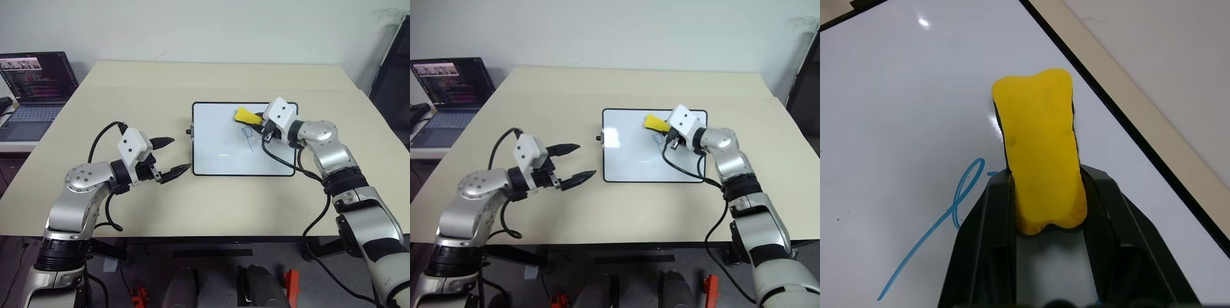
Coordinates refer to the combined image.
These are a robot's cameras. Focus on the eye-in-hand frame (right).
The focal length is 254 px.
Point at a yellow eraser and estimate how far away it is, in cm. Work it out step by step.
Location: (1041, 144)
Edge pixels: (1030, 75), (1057, 226)
Size in the image = sqrt((1057 - 1030)**2 + (226 - 75)**2) = 153 px
Real size ~ 6.0 cm
Depth = focal length * real size / size in the image = 254 * 6.0 / 153 = 10.0 cm
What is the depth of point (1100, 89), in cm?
12.7
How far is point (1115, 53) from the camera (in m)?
0.135
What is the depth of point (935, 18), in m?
0.151
